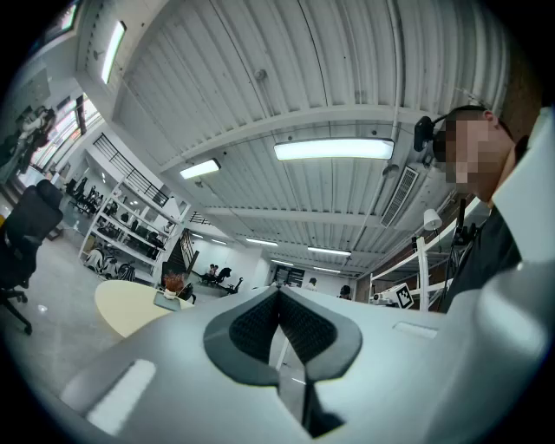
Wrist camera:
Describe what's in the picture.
A fisheye view past a gripper's dark-padded jaws shows a large room with a corrugated ceiling and strip lights, a rounded table, shelving and a black office chair on the left, and a person wearing a headset on the right.

Estimate the distance that separates the surface at (278, 231) and the point located at (173, 282).
352 cm

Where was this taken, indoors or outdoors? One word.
Indoors

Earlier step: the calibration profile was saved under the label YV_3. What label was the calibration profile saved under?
The calibration profile was saved under YV_3.

